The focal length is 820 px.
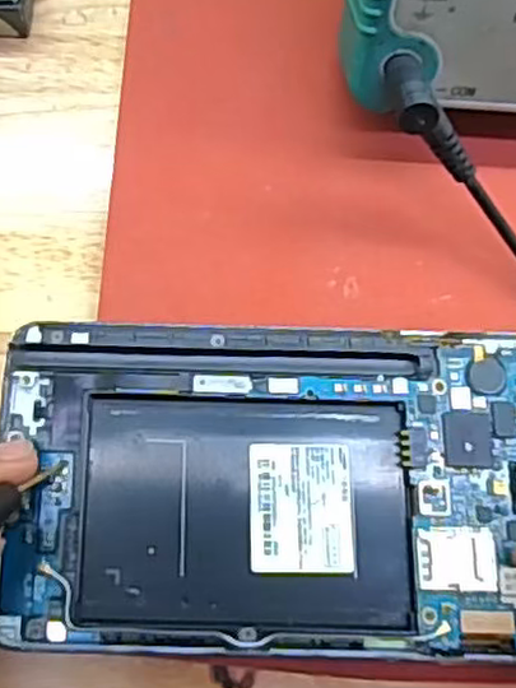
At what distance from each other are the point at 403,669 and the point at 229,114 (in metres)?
0.149

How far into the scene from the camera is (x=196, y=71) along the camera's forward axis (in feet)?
0.768

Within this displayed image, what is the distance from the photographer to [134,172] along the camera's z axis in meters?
0.227

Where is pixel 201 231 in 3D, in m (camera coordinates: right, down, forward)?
(-0.016, -0.031, 0.226)

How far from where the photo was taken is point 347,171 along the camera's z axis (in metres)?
0.234

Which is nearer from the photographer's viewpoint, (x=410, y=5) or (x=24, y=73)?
(x=410, y=5)

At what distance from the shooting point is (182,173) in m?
0.228

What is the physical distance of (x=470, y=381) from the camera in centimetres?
22.1

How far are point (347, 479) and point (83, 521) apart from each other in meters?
0.067

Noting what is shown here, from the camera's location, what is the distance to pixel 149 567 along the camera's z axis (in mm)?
209

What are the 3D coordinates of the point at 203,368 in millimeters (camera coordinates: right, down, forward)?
(-14, 6, 215)

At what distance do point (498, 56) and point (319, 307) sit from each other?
3.14 inches

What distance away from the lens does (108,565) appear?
20.8 cm

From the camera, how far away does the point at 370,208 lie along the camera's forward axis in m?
0.233

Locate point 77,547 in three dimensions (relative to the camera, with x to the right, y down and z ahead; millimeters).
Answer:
(-45, 49, 208)

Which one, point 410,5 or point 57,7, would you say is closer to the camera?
point 410,5

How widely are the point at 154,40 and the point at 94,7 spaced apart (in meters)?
0.027

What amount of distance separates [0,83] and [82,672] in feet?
0.536

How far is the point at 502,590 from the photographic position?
213 millimetres

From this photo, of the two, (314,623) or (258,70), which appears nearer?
(314,623)

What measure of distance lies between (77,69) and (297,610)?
0.533 ft
